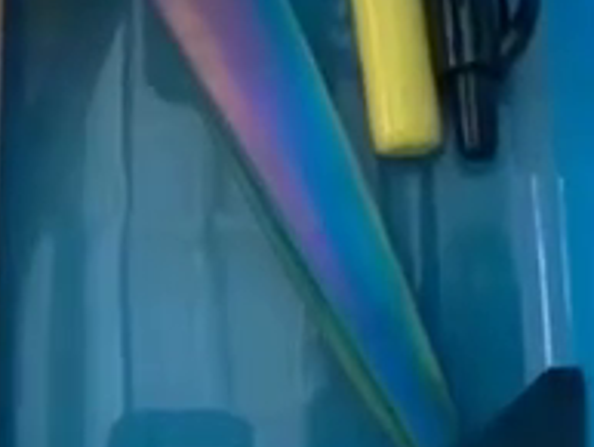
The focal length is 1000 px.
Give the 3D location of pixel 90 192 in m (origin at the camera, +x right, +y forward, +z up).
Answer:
(-0.026, 0.143, 0.004)

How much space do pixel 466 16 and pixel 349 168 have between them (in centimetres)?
2.6

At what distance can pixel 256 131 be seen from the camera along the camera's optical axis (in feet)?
0.433

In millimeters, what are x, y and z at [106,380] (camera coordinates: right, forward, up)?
(-24, 140, -21)

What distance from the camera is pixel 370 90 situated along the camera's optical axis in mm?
133

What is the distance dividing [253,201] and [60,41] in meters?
0.035

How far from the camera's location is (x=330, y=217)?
0.130 m

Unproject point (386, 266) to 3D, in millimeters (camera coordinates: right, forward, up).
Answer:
(12, 128, -5)

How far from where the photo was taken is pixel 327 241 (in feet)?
0.424

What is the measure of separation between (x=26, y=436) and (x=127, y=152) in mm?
39

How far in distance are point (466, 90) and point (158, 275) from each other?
0.157 ft

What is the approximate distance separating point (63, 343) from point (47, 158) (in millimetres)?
25

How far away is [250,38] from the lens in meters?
0.133

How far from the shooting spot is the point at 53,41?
14.6 cm

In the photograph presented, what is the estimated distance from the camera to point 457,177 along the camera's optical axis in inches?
5.25

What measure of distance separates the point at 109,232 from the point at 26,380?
2.2 cm

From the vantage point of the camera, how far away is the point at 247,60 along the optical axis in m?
0.133

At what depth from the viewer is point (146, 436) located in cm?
13.8
